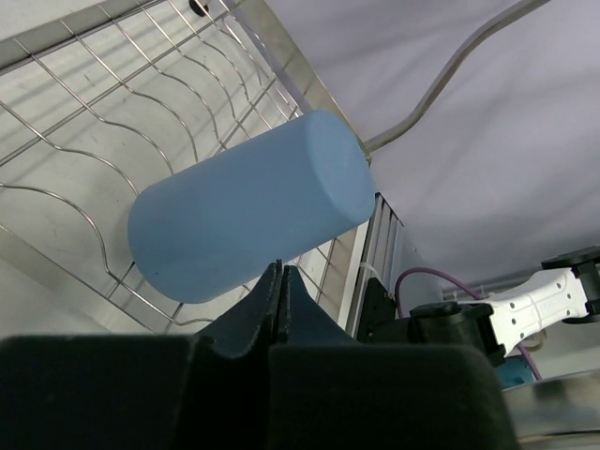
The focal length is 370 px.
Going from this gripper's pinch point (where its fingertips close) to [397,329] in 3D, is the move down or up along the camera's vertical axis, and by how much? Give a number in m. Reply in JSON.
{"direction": "down", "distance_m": 0.108}

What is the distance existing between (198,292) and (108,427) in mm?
197

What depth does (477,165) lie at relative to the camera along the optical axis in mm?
590

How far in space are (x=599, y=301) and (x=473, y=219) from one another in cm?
22.6

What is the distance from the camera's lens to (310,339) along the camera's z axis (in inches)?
2.99

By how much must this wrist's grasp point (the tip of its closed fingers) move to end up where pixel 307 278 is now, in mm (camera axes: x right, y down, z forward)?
(17, 43, 285)

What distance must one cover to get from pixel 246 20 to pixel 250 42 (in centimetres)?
2.9

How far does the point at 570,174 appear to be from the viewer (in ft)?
1.84

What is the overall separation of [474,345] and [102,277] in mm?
356

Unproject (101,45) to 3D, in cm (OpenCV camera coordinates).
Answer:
(-16.9, -15.6, 31.1)

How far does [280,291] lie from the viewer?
0.368 feet

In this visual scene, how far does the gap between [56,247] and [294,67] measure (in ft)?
1.21

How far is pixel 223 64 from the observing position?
1.424ft

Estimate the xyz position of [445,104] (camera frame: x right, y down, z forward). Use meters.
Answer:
(0.218, -0.182, 0.540)

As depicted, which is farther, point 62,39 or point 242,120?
point 242,120

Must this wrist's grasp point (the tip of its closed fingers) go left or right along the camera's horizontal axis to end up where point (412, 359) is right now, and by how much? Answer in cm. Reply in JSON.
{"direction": "right", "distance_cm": 1.6}

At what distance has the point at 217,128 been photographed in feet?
1.28

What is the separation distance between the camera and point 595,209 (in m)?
0.59

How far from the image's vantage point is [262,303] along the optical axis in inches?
3.97

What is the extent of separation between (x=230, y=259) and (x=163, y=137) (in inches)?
7.51

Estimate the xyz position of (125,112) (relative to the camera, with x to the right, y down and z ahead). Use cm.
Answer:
(-14.7, -9.7, 30.9)

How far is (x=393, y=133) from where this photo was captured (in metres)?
0.48

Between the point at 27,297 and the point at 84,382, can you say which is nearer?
the point at 84,382

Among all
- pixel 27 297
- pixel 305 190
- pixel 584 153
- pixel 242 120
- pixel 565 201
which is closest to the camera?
pixel 305 190

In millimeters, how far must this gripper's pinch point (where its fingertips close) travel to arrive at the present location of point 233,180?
56

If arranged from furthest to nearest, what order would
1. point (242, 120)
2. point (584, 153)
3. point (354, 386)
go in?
point (584, 153)
point (242, 120)
point (354, 386)

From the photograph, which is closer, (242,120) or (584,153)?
(242,120)
